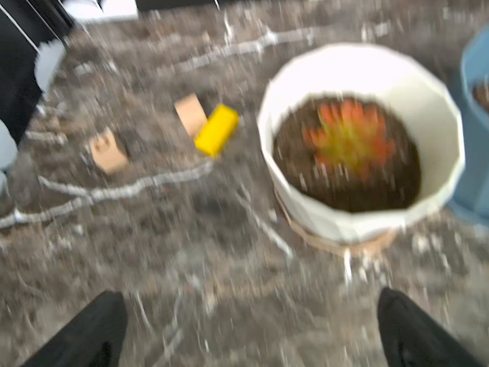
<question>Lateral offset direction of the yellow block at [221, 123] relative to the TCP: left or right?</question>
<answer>Left.</answer>
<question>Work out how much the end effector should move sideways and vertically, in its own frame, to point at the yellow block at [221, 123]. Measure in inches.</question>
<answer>Left: 1.4 inches; down: 2.0 inches.</answer>
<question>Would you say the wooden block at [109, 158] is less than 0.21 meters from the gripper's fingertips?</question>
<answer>No.</answer>
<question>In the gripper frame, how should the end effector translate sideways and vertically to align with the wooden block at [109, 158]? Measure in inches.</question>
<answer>Left: 6.6 inches; down: 3.2 inches.</answer>
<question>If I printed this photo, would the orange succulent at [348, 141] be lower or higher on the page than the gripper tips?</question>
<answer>Higher.</answer>
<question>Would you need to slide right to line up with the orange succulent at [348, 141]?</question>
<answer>Yes.</answer>
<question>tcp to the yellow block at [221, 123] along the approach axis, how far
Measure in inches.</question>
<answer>About 10.2 inches.</answer>
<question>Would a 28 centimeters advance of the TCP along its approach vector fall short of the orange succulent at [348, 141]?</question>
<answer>No.</answer>
